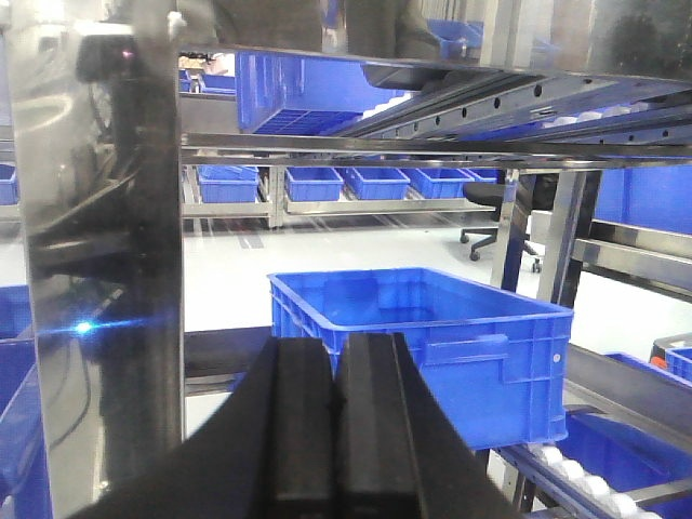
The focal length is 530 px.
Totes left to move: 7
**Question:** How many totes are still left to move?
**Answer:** There are 7 totes left to move.

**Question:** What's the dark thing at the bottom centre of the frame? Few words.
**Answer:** the gripper's fingers

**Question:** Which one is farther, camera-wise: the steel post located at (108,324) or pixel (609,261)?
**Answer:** It's pixel (609,261).

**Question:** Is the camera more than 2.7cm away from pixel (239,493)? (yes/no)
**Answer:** Yes

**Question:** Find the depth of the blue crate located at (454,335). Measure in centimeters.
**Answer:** That's 60.8cm.

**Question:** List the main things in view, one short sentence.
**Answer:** Blue plastic bins, metal posts and rails, a roller track, an office chair and the dark gripper fingers.

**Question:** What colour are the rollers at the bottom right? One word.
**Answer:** White

